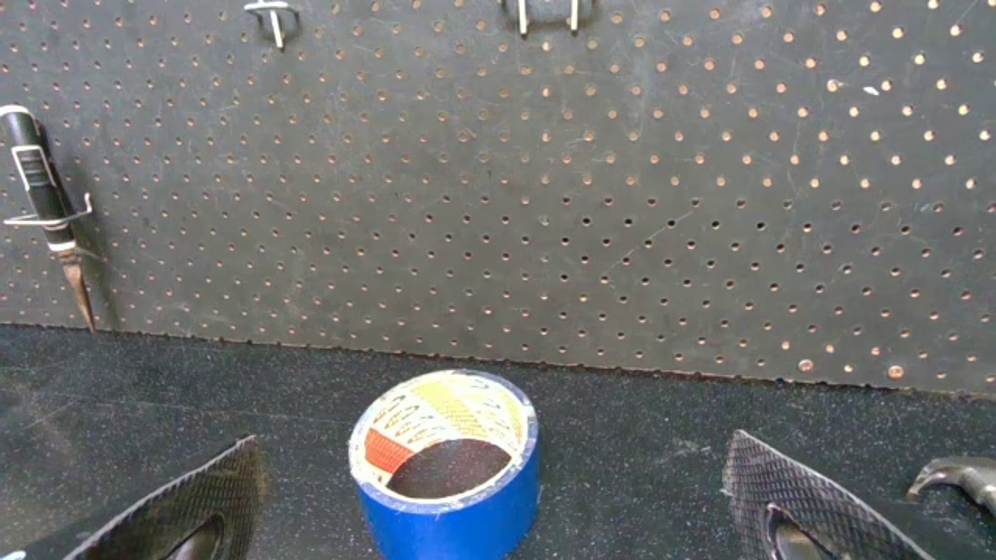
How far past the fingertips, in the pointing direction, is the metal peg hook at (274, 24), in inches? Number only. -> 10.7
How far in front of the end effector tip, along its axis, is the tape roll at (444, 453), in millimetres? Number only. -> 143
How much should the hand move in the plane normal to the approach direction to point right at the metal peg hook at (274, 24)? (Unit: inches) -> left by 5.5, then up by 2.7
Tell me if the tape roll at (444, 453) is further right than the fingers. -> No.
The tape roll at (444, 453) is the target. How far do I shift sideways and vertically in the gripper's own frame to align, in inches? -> left by 1.3, then down by 6.1
